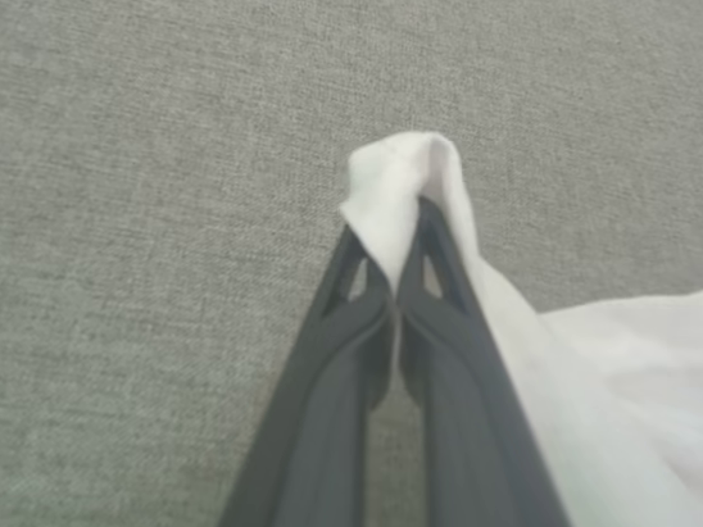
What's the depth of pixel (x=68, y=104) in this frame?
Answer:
16.2 cm
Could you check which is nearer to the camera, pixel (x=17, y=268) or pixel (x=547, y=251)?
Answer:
pixel (x=17, y=268)
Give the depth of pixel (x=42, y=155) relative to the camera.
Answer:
15.4 cm
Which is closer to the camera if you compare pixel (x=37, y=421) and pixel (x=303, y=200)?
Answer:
pixel (x=37, y=421)
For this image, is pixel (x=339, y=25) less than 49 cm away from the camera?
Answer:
yes
